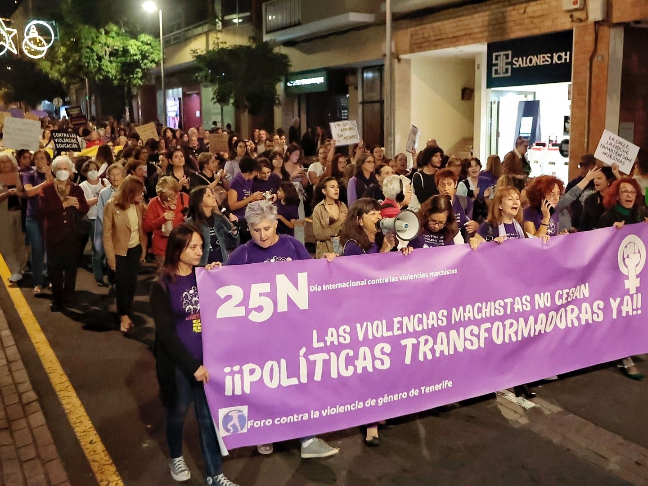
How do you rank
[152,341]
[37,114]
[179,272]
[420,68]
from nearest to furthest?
[179,272] → [152,341] → [420,68] → [37,114]

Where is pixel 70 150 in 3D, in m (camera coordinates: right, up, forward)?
(-4.54, 1.66, 12.67)

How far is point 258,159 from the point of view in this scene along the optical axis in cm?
972

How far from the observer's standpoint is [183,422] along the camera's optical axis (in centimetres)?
505

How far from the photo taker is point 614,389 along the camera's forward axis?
5722 millimetres

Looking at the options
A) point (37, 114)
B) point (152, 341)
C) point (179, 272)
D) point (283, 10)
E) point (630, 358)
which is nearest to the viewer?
point (179, 272)

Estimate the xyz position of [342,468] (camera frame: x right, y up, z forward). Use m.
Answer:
(0.12, -1.46, 4.56)

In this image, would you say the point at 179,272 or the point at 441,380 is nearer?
the point at 179,272

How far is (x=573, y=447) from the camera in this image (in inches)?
187

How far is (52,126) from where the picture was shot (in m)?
25.1

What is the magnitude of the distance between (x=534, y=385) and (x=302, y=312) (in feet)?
8.04

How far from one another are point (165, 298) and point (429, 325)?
1869 millimetres

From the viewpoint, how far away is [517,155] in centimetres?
975

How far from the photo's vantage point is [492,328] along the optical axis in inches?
205

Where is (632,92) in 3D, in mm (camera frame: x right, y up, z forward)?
(6132, 2983, 13927)

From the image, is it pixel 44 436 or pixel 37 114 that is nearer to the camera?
pixel 44 436

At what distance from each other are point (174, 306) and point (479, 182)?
6232 millimetres

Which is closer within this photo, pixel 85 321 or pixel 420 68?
pixel 85 321

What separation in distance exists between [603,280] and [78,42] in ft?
106

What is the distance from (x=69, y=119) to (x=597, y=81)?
534 inches

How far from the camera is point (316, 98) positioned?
2680 centimetres

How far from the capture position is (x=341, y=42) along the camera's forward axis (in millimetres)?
22557

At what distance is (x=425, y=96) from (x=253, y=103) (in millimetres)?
7443
